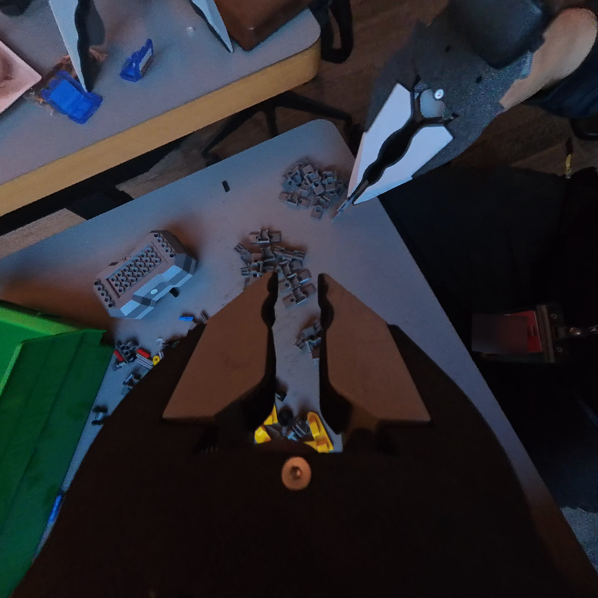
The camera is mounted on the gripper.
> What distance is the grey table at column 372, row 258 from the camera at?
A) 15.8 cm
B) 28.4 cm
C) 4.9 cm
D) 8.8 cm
B)
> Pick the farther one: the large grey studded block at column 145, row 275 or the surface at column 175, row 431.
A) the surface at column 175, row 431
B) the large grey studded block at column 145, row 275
B)
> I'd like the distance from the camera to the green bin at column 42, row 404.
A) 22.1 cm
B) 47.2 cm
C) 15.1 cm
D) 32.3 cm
A)
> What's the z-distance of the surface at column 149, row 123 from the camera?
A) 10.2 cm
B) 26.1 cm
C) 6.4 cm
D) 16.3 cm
B)
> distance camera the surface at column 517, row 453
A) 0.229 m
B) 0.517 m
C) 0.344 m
A)
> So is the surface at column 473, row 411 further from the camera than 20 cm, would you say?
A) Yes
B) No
B)
